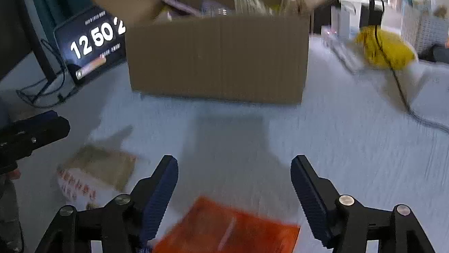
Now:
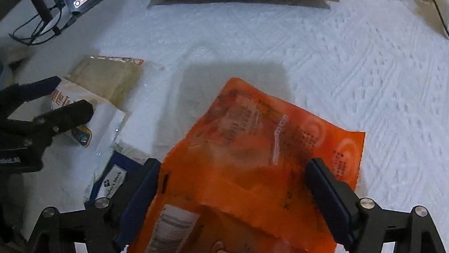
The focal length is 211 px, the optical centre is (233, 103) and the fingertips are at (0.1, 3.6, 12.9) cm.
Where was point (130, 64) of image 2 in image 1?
[127, 159]
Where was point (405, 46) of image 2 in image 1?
[360, 138]
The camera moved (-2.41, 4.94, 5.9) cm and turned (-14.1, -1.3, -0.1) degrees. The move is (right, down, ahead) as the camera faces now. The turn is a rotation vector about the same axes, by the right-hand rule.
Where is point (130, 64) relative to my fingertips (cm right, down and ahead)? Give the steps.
In image 1: (127, 159)
Lens distortion: too large to triangulate
Depth ≈ 18.7 cm
Right of the camera ≈ -10.1 cm
Down from the camera ≈ -3.9 cm
From the fingertips = (right, down, depth) − fingertips = (-10.1, -3.9, 18.7) − (0.1, 3.6, 12.9) = (-10.2, -7.5, 5.8) cm
Between the fingers? no
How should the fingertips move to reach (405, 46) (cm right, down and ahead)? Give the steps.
In image 1: (360, 138)
Lens distortion: too large to triangulate
Depth ≈ 16.9 cm
Right of the camera ≈ 18.9 cm
Down from the camera ≈ -6.2 cm
From the fingertips = (right, down, depth) − fingertips = (18.9, -6.2, 16.9) − (0.1, 3.6, 12.9) = (18.8, -9.8, 4.0) cm
Between the fingers? no
